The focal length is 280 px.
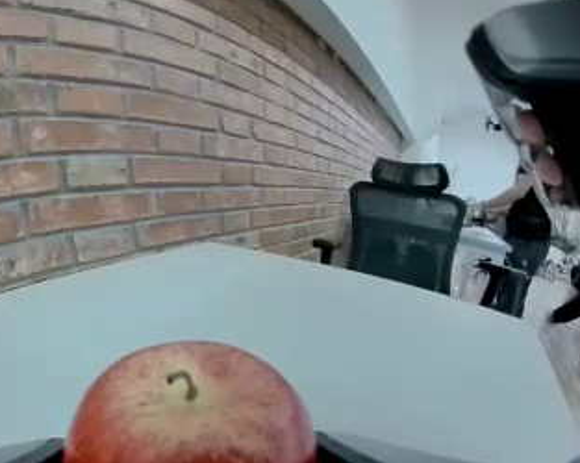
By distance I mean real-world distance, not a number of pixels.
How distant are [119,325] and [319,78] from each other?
1123 millimetres

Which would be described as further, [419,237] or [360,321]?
[419,237]

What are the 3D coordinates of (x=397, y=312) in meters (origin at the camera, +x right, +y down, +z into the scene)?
(0.129, 0.088, 0.328)

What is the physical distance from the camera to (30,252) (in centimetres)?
28.0

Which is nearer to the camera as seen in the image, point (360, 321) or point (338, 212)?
point (360, 321)

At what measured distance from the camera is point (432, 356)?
0.795 ft

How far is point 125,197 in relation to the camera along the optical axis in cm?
42.3

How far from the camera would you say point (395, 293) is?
1.271 feet

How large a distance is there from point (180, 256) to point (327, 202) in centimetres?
86.6

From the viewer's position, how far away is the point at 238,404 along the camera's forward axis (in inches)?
2.64

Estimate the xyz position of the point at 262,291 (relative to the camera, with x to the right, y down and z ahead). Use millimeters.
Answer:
(-32, 74, 345)

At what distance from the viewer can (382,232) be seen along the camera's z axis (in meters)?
1.313

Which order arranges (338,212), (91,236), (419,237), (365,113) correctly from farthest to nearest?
(365,113) > (338,212) > (419,237) > (91,236)

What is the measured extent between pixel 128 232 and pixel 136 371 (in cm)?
42.8

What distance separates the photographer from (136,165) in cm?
43.9

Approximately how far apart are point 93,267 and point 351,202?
1194 millimetres

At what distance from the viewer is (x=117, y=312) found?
0.247 m
